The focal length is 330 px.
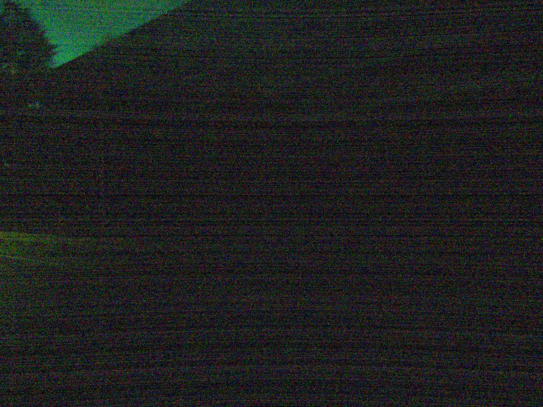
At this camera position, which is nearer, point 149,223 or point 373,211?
point 373,211

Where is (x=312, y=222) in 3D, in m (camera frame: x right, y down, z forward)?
(1.32, 0.59, 10.66)

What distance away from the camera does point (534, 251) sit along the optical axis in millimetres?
7042

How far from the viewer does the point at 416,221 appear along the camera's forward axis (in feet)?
30.0

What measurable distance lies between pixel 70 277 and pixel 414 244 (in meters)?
8.43

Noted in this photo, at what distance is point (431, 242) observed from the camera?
8.23 metres

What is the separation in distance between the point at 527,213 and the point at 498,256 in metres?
1.64

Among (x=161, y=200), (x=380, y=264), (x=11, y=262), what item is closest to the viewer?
(x=380, y=264)

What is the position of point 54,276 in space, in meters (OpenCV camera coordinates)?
(-5.06, 1.65, 8.02)

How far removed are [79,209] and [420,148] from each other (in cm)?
1993

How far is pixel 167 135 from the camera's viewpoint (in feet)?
83.2

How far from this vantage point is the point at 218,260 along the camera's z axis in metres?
10.4

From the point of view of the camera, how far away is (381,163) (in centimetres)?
1538

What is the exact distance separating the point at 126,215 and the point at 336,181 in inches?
413

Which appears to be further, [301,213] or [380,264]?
[301,213]

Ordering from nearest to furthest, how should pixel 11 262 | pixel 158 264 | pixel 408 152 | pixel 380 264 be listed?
pixel 380 264 → pixel 158 264 → pixel 11 262 → pixel 408 152

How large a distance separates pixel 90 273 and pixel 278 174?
1269 centimetres

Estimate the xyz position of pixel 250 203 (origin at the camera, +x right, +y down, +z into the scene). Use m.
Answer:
(-0.83, 0.01, 13.79)

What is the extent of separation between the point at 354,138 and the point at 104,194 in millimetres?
22908

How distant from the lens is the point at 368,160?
16.1m

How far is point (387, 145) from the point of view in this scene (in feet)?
58.5

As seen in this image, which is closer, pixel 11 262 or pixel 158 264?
pixel 158 264

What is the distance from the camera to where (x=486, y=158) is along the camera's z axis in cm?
1320
